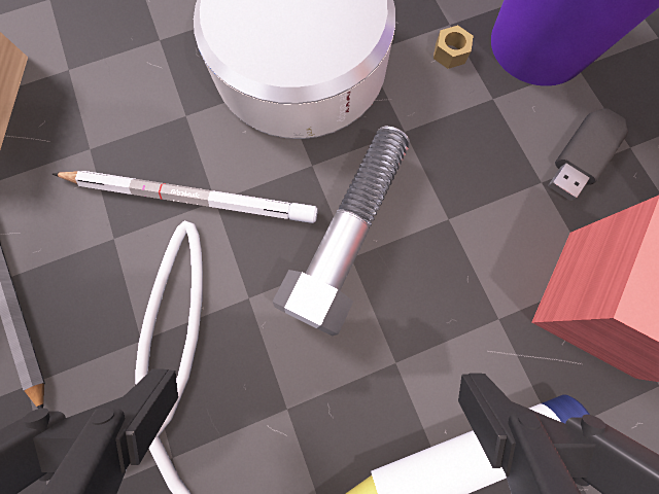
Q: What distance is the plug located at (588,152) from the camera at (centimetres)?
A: 16.0 cm
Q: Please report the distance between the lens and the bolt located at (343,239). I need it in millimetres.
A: 139 mm
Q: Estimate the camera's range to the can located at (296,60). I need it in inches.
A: 5.6 in
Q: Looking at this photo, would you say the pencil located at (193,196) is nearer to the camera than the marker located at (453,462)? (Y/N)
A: N
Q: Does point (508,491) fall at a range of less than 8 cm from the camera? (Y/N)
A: N
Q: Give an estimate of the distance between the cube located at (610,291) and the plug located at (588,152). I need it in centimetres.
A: 7.7 cm
